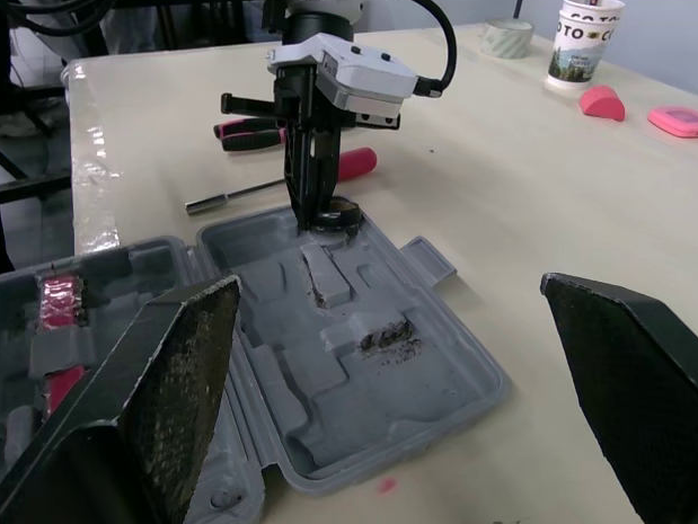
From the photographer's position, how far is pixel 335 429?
0.21 metres

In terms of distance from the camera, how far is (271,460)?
0.19 meters

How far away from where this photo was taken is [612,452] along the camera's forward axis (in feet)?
0.25

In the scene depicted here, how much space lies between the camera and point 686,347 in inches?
2.53

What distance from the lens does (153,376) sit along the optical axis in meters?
0.06

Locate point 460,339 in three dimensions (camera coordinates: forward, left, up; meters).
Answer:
(0.247, -0.062, -0.043)

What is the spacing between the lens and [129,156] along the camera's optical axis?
0.43m

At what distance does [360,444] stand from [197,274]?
0.15 meters

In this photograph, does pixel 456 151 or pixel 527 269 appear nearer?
pixel 527 269

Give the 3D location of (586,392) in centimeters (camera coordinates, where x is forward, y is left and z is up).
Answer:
(8.3, -4.5, -2.5)

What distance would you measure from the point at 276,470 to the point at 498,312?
0.16 m

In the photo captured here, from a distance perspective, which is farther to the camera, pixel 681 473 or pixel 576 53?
pixel 576 53

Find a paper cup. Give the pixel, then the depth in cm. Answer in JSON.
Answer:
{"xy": [581, 43], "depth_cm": 53.5}

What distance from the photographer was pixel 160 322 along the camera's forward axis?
0.07 metres

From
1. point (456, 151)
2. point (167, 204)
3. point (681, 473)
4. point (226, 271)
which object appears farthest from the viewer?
point (456, 151)

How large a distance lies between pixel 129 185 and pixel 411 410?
12.48 inches

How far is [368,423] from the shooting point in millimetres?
217

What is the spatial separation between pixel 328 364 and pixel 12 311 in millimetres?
197
